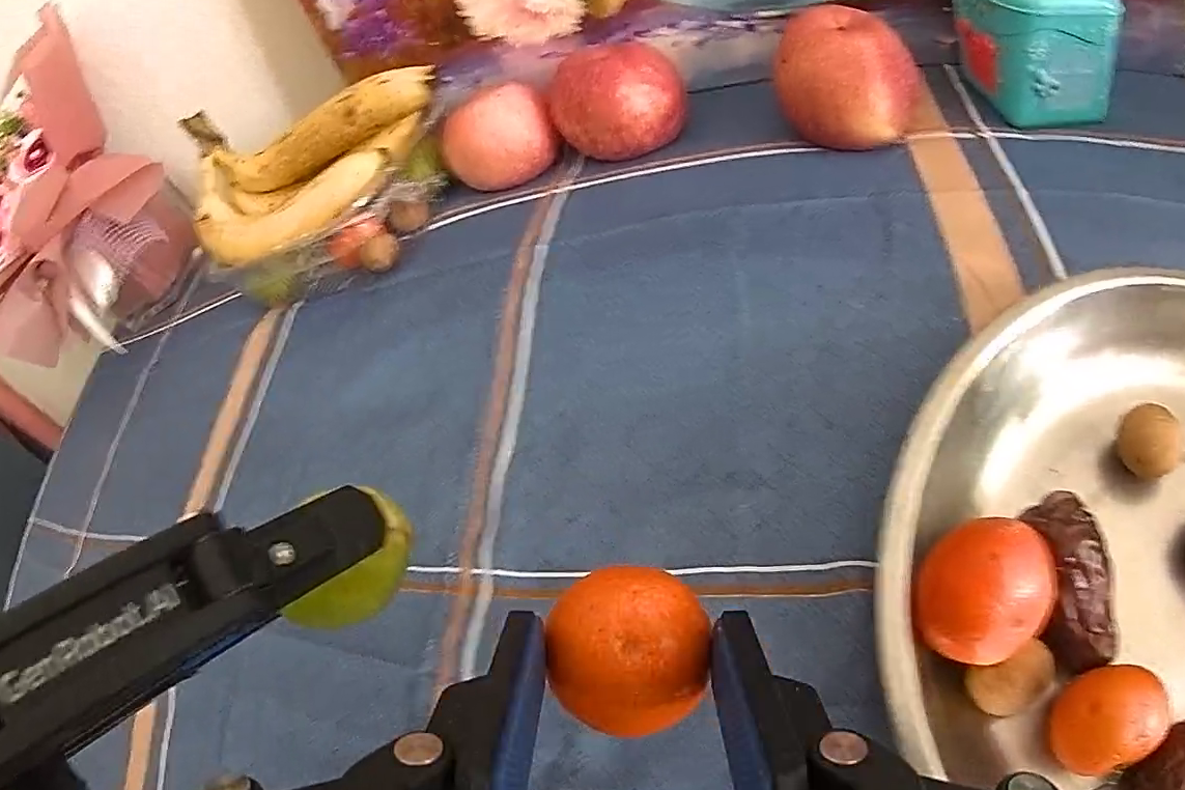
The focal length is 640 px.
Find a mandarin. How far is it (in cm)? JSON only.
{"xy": [626, 636], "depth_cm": 12.0}
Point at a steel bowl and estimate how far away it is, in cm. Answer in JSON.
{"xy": [1018, 421], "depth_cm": 18.7}
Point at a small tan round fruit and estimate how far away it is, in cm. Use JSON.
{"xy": [1007, 687], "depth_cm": 14.9}
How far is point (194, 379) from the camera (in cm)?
41.9
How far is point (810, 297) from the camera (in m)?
0.245
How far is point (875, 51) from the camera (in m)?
0.237
